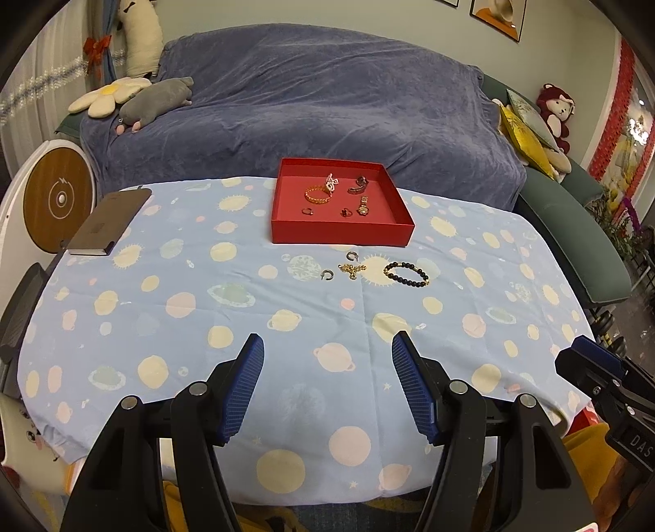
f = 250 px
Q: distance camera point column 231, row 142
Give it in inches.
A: 32.8 in.
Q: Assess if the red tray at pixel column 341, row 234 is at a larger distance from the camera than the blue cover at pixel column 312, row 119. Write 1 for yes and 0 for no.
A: 0
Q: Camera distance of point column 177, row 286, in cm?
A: It's 33.6 cm away.
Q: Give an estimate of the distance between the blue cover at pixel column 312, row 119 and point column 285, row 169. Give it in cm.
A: ~49.3 cm
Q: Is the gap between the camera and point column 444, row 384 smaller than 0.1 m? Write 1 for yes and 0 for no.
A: 1
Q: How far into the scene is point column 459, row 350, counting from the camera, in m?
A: 0.323 m or so.
